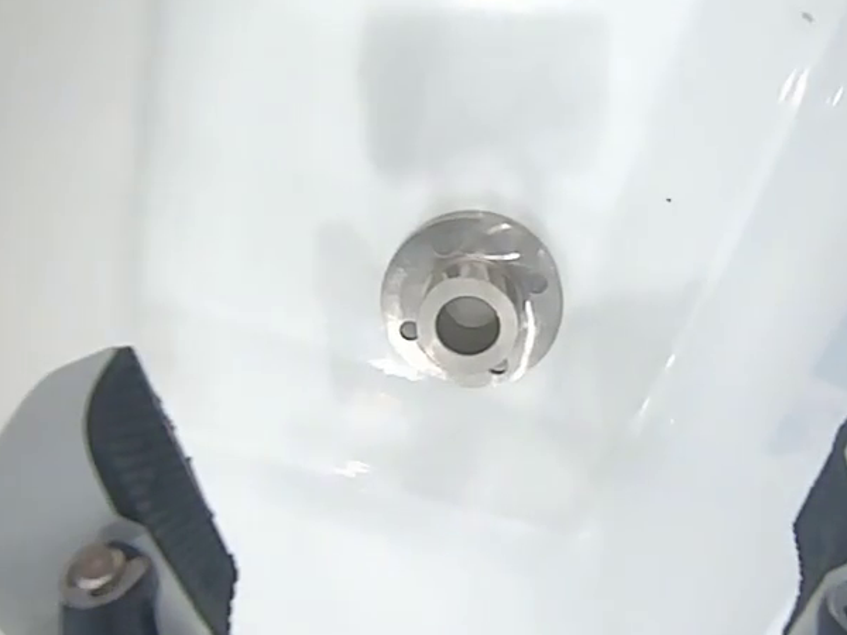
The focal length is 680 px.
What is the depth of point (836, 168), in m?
0.191
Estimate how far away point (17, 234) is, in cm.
21.2
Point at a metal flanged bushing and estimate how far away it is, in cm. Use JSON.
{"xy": [472, 294], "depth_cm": 18.9}
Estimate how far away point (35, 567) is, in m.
0.080
